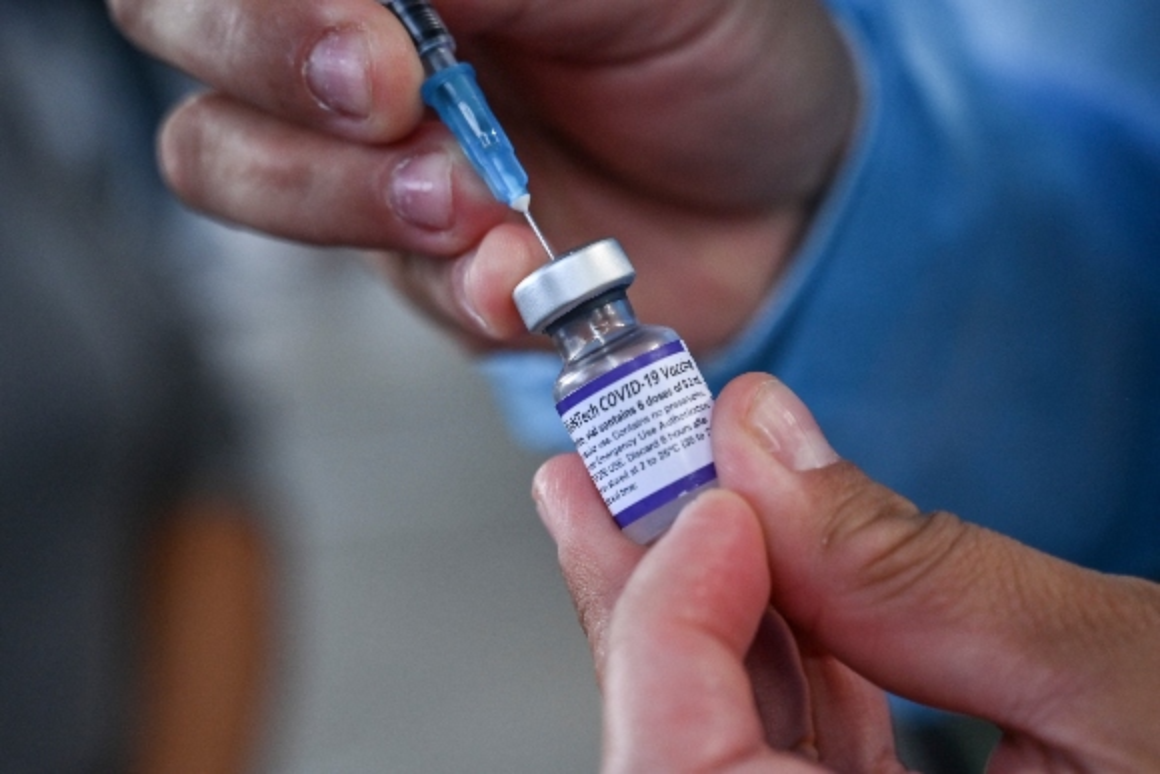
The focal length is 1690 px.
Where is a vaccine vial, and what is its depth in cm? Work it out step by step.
Pixel: (623, 389)
Edge pixels: (567, 253), (675, 517)
Span in pixels = √((675 − 567)² + (517 − 253)²) = 285 px
Real span ≈ 3.2 cm
Distance from the camera = focal length × real span ÷ span in pixels = 1690 × 3.2 ÷ 285 = 19.0 cm
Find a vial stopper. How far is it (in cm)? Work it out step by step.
Pixel: (573, 283)
Edge pixels: (521, 311), (625, 255)
Span in pixels = √((625 − 521)² + (311 − 255)²) = 118 px
Real span ≈ 1.3 cm
Distance from the camera = focal length × real span ÷ span in pixels = 1690 × 1.3 ÷ 118 = 18.6 cm
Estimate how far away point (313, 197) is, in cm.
24.1
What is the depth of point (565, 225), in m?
0.281
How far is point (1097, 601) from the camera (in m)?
0.175
